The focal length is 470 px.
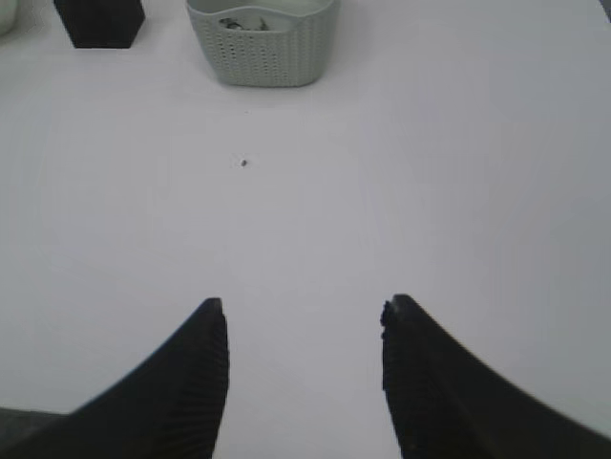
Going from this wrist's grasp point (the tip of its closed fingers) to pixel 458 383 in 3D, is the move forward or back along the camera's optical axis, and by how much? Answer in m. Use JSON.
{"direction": "back", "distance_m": 0.043}

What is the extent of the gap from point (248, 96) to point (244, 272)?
21.8cm

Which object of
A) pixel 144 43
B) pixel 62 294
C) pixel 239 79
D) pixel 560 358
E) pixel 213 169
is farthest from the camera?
pixel 144 43

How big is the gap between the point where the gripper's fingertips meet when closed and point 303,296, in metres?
0.247

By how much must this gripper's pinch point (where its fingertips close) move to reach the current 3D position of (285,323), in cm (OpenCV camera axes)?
(-1.5, 5.9, 23.0)

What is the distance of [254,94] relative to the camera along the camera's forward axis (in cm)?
51.1

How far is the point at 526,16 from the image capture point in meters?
0.574

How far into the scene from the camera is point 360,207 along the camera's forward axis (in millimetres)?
414

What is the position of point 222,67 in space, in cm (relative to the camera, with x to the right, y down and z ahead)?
(-8.8, -15.0, 49.0)

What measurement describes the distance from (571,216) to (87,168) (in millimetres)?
439

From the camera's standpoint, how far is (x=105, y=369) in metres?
0.336

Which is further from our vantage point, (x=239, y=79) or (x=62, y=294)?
(x=239, y=79)

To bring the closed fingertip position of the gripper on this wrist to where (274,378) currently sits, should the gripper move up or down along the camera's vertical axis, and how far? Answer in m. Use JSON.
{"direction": "down", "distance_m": 0.091}

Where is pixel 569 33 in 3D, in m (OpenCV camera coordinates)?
(0.305, -0.206, 0.551)

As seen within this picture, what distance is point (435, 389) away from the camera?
0.263 feet

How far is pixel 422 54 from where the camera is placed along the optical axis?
54.0 cm

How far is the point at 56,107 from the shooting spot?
50.6 centimetres

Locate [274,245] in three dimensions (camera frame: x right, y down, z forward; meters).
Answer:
(-0.028, 0.029, 0.393)

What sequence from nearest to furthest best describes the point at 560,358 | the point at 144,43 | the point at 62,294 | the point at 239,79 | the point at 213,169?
the point at 560,358 → the point at 62,294 → the point at 213,169 → the point at 239,79 → the point at 144,43

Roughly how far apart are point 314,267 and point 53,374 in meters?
0.203

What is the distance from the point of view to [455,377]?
80mm

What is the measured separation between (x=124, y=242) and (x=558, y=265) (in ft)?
1.164

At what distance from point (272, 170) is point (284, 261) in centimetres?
10.1

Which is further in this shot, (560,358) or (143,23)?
(143,23)

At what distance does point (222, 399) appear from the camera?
0.111 meters

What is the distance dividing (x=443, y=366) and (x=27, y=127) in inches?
20.64

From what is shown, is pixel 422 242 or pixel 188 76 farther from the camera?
pixel 188 76
